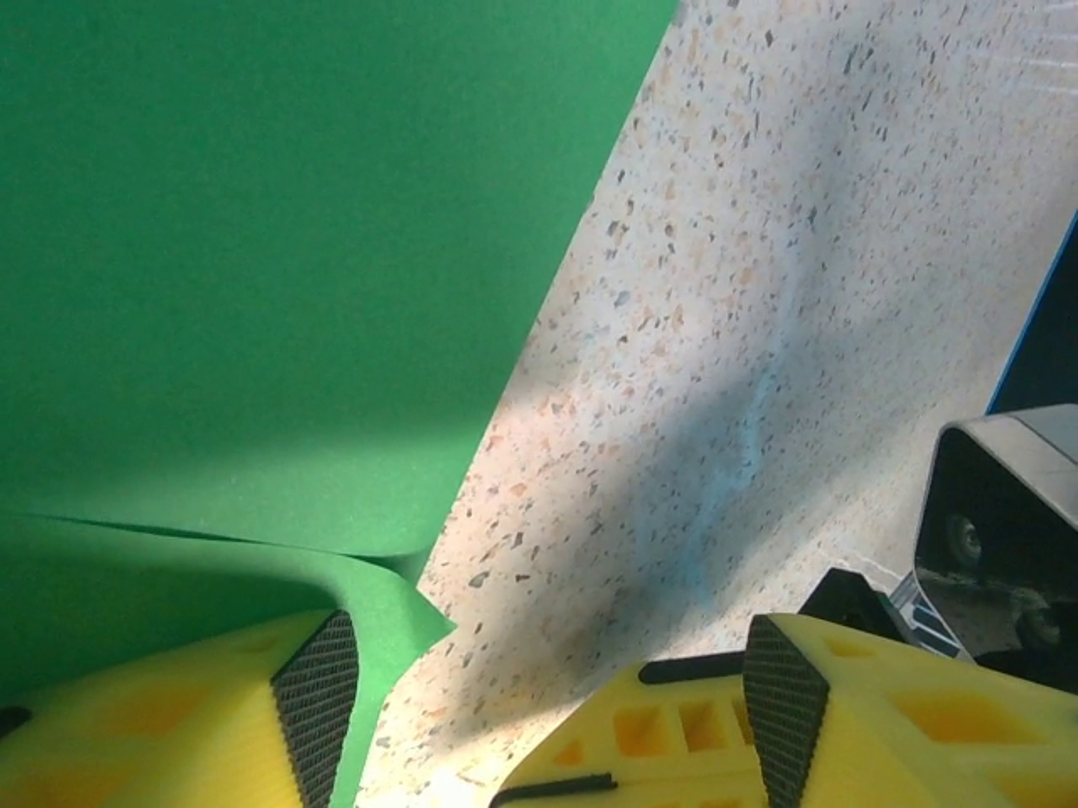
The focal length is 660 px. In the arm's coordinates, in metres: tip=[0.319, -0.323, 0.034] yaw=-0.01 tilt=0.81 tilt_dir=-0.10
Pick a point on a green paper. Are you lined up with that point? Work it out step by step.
Green paper: pixel (290, 217)
Where the gripper would land if it went straight down: (448, 563)
Error right in the image ~ -0.015 m
Error up in the image ~ 0.059 m
Image right, in the arm's axes = (cos(yaw), sin(yaw)) = (cos(-0.01), sin(-0.01)) = (1.000, -0.010)
Image up, in the arm's axes = (-sin(yaw), cos(yaw)) = (0.010, 1.000)
Move = error right * image right + error up * image up = -0.015 * (1.000, -0.010) + 0.059 * (0.010, 1.000) = (-0.014, 0.059) m
New position = tip + move = (0.319, -0.323) + (-0.014, 0.059) = (0.305, -0.264) m
Length of the move = sqrt((-0.014)**2 + 0.059**2) = 0.061 m
Lined up (within 0.02 m)? 0.061 >= 0.02, so no
